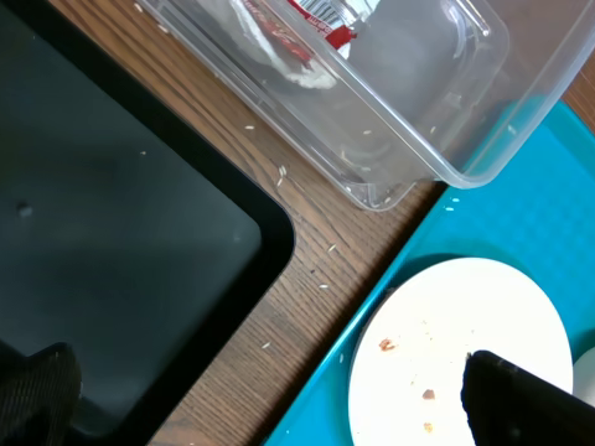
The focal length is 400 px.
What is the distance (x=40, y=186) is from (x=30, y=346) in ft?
0.305

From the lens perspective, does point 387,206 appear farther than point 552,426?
Yes

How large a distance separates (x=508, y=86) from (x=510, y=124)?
0.133 meters

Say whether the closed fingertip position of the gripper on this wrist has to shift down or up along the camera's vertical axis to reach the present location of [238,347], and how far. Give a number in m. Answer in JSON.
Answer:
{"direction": "down", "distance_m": 0.048}

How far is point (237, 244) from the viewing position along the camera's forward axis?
0.857 ft

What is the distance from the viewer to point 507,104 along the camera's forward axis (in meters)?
0.321

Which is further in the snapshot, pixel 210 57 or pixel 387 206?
pixel 387 206

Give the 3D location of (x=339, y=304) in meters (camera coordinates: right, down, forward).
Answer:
(0.029, 0.057, 0.287)

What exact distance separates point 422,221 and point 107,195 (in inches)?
8.33

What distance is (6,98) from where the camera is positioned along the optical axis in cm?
22.0

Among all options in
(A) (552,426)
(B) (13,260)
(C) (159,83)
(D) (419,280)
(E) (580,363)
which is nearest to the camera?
(A) (552,426)

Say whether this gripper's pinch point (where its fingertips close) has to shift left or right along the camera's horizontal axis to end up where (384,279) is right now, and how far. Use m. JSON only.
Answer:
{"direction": "right", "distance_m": 0.067}

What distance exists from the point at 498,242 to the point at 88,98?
0.314m

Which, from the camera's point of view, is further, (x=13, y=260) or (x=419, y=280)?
(x=419, y=280)

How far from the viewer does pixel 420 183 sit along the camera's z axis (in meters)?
0.309

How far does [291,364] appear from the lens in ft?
0.902

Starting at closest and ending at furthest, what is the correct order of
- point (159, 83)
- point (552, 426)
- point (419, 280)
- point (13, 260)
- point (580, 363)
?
point (552, 426) < point (13, 260) < point (159, 83) < point (419, 280) < point (580, 363)

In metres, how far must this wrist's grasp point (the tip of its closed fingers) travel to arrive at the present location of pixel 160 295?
0.171

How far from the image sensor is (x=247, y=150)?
0.267 metres

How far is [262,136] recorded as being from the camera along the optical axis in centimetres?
27.0

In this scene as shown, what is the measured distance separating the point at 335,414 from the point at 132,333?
0.150 metres

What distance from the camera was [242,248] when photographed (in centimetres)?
26.2

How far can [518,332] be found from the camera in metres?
0.317

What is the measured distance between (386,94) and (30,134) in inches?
9.31

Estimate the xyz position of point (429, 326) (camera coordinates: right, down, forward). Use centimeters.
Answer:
(9.6, 7.5, 29.8)

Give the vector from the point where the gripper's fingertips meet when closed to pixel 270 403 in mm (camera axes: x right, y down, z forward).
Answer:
(-11, 88, 175)

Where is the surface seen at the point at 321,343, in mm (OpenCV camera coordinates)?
(16, 84, 282)
